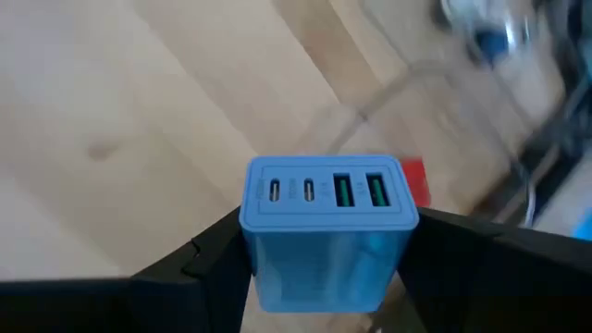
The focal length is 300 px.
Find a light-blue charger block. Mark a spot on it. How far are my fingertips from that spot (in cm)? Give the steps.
Where the fingertips would meet: at (323, 216), depth ≈ 10.9 cm
Light-blue charger block: at (329, 230), depth ≈ 7.4 cm
Ahead = object depth - fingertip depth = 7.4 - 10.9 = -3.5 cm
Right of the fingertips ≈ -0.2 cm
Down from the fingertips ≈ -0.3 cm
Distance = √(ahead² + right² + down²) = √((-3.5)² + (-0.2)² + (-0.3)²) = 3.5 cm
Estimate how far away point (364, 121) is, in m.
0.300
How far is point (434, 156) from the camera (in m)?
0.337
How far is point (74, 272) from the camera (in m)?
0.222
